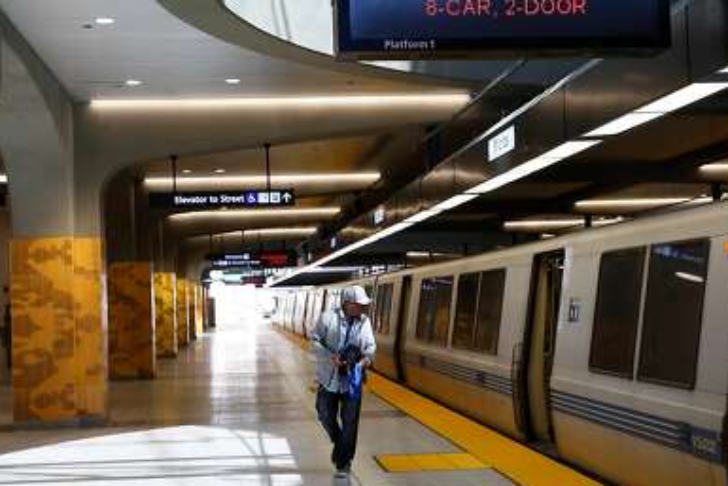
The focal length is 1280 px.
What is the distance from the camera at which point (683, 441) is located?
7783mm

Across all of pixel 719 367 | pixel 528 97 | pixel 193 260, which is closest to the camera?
pixel 719 367

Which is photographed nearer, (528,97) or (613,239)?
(613,239)

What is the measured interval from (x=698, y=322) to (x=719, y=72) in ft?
5.73

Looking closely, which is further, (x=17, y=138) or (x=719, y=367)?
(x=17, y=138)

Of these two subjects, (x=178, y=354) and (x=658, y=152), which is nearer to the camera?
(x=658, y=152)

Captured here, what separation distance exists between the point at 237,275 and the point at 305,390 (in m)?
39.7

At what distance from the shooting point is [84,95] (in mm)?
16410

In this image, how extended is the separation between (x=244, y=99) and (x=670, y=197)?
789cm

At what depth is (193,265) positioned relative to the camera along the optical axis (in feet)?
182

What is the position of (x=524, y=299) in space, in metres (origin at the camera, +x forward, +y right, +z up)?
(13.50, 1.70, -0.60)

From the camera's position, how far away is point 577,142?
31.8 feet

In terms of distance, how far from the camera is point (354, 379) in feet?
33.5

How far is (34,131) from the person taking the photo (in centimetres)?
1509

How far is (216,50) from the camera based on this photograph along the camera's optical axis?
13.5m

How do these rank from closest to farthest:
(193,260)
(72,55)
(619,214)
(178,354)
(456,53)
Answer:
(456,53) < (72,55) < (619,214) < (178,354) < (193,260)

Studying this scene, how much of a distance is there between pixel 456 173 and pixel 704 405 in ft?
27.8

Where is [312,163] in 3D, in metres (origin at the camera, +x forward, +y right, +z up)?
(24.89, -0.99, 1.55)

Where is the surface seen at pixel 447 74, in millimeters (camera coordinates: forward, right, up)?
(15571, 1016, 2055)

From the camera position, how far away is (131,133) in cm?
1689

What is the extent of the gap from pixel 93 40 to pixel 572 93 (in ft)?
17.7

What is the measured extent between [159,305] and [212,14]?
914 inches

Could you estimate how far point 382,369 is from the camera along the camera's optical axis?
968 inches
